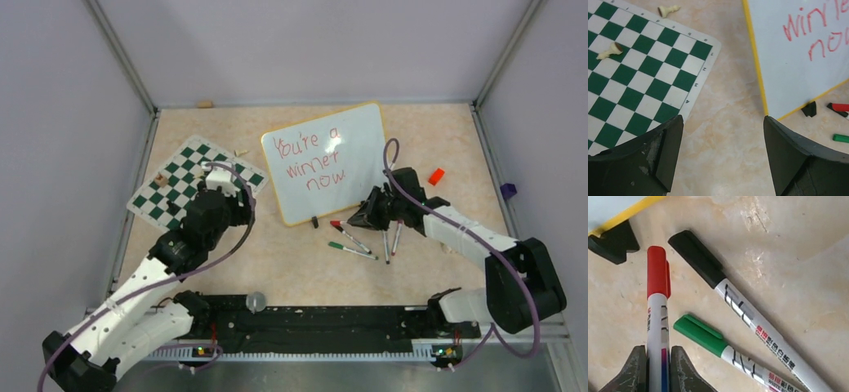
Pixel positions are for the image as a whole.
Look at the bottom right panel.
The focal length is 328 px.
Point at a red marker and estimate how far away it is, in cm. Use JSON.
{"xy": [657, 286], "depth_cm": 17.6}
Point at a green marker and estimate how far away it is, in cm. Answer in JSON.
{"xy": [744, 362], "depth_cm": 20.8}
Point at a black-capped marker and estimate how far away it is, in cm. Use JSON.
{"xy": [751, 324], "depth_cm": 18.7}
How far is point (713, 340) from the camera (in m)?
0.219
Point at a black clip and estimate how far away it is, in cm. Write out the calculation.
Pixel: (611, 243)
Endpoints: (596, 253), (635, 237)
Size in pixels = √((635 - 596)² + (253 - 237)²) = 42 px
Real size ≈ 3.1 cm
Distance = focal length × real size / size in pixels = 328 × 3.1 / 42 = 24.2 cm
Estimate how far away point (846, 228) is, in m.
0.140
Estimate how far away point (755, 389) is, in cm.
22.3
